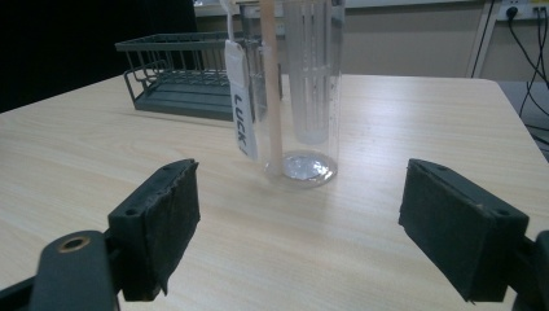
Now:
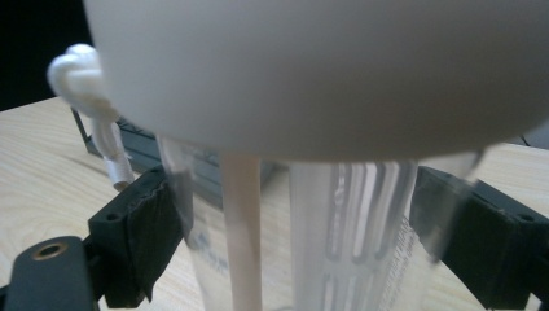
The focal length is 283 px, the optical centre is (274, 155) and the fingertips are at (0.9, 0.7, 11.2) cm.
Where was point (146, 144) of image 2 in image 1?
[180, 96]
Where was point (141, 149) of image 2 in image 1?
[176, 99]
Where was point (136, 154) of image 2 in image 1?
[173, 102]
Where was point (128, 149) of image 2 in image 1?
[167, 100]
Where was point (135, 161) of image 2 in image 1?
[174, 106]
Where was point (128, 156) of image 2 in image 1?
[168, 104]
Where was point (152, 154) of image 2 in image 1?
[185, 100]
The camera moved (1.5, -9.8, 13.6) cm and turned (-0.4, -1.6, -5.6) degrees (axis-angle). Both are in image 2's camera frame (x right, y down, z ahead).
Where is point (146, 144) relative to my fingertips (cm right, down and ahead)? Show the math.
Same point in image 1: (180, 96)
Lens distortion: small
Corrected for the turn = (180, 96) rotated by (0.4, 1.6, 5.6) degrees = (195, 86)
Shift in y = 86 − 144 = -58 px
Pixels from centre = 86 − 155 = -69 px
Depth = (focal length × move down − pixels from centre × move ahead) / shift = (283 × (-9.8) − (-69) × 13.6) / (-58) = (-2773.4 − (-938.4)) / (-58) = -1835 / (-58) = 31.6 cm
Right of the camera = (x − centre x) × depth / focal length = (146 − 274) × 31.6 / 283 = -14.3 cm
Down from the camera = (y − centre y) × depth / focal length = (144 − 155) × 31.6 / 283 = -1.2 cm
From the fingertips = (right, down, depth) − fingertips = (-14.3, -1.2, 31.6) − (0.9, 0.7, 11.2) = (-15.2, -1.9, 20.4) cm
If I closed now, would that point be between the fingertips? no
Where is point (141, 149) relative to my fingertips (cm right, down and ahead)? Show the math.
Same point in image 1: (176, 99)
Lens distortion: small
Corrected for the turn = (176, 99) rotated by (0.4, 1.6, 5.6) degrees = (191, 89)
Shift in y = 89 − 149 = -60 px
Pixels from centre = 89 − 155 = -66 px
Depth = (focal length × move down − pixels from centre × move ahead) / shift = (283 × (-9.8) − (-66) × 13.6) / (-60) = (-2773.4 − (-897.6)) / (-60) = -1875.8 / (-60) = 31.3 cm
Right of the camera = (x − centre x) × depth / focal length = (141 − 274) × 31.3 / 283 = -14.7 cm
Down from the camera = (y − centre y) × depth / focal length = (149 − 155) × 31.3 / 283 = -0.7 cm
From the fingertips = (right, down, depth) − fingertips = (-14.7, -0.7, 31.3) − (0.9, 0.7, 11.2) = (-15.6, -1.4, 20.1) cm
If I closed now, would that point be between the fingertips? no
